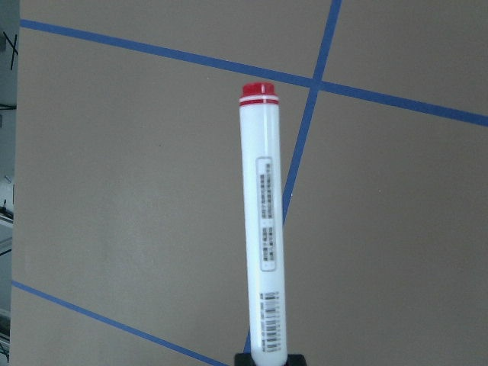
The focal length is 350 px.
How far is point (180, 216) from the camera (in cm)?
46.6
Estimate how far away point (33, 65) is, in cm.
47.0
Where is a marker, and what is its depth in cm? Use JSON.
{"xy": [258, 110], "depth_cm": 12.5}
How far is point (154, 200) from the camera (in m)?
0.471
